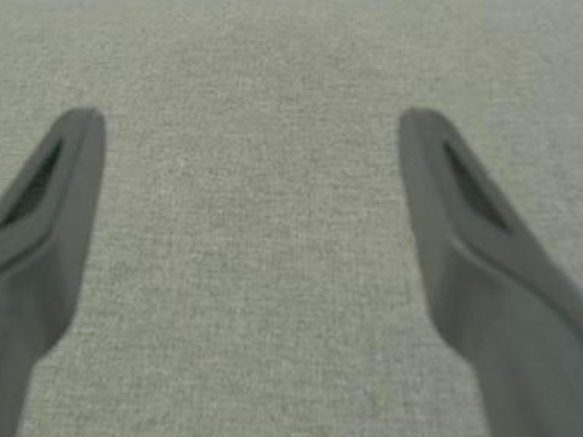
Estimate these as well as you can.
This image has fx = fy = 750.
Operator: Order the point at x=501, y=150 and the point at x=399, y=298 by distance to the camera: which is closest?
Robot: The point at x=399, y=298.
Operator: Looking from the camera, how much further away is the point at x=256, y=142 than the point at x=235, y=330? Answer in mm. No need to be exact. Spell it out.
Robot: Sixty-seven millimetres.
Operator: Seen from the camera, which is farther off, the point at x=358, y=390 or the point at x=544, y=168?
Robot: The point at x=544, y=168.
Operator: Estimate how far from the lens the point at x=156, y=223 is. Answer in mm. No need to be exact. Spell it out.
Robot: Two hundred ninety-seven millimetres.
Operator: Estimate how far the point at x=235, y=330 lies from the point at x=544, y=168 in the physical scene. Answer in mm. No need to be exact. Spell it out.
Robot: One hundred forty-six millimetres.
